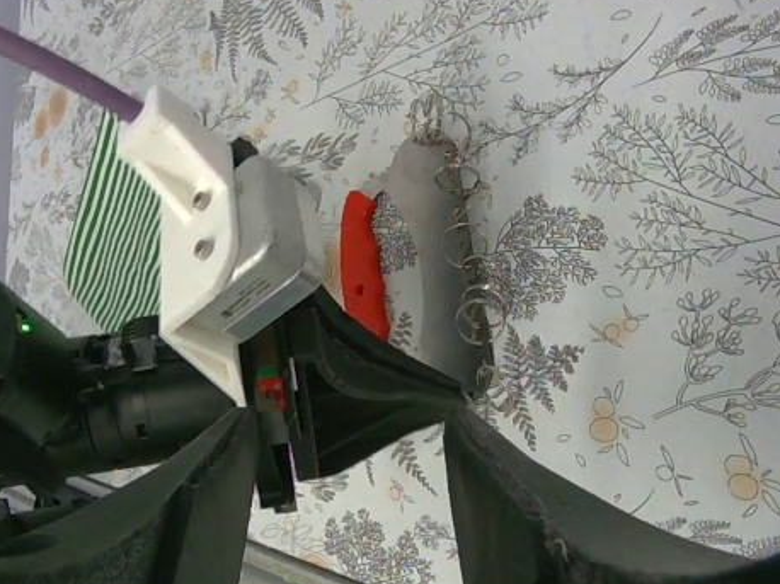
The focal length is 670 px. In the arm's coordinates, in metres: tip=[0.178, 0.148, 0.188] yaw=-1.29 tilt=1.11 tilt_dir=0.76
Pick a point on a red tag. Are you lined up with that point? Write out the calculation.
Red tag: pixel (363, 263)
Going straight down, the gripper lands at: (643, 395)
Error right in the picture ≈ -0.153 m
Error up in the picture ≈ 0.072 m
Picture right, in the arm's axes = (cos(yaw), sin(yaw)) = (cos(-1.29), sin(-1.29)) = (0.277, -0.961)
Picture up, in the arm's axes = (-sin(yaw), cos(yaw)) = (0.961, 0.277)
Move = error right × picture right + error up × picture up = -0.153 × (0.277, -0.961) + 0.072 × (0.961, 0.277) = (0.027, 0.167) m
Goal = tip + move = (0.178, 0.148) + (0.027, 0.167) = (0.205, 0.315) m
Distance to move = √(0.027² + 0.167²) = 0.169 m
Lined up (within 0.02 m)? 0.169 ≥ 0.02, so no
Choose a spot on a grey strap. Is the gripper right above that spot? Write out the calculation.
Grey strap: pixel (440, 246)
Going straight down, the gripper lands at: (643, 395)
Error right in the picture ≈ -0.103 m
Error up in the picture ≈ 0.076 m
Picture right, in the arm's axes = (cos(yaw), sin(yaw)) = (cos(-1.29), sin(-1.29)) = (0.277, -0.961)
Picture up, in the arm's axes = (-sin(yaw), cos(yaw)) = (0.961, 0.277)
Move = error right × picture right + error up × picture up = -0.103 × (0.277, -0.961) + 0.076 × (0.961, 0.277) = (0.045, 0.120) m
Goal = tip + move = (0.178, 0.148) + (0.045, 0.120) = (0.223, 0.268) m
Distance to move = √(0.045² + 0.120²) = 0.128 m
Lined up (within 0.02 m)? 0.128 ≥ 0.02, so no
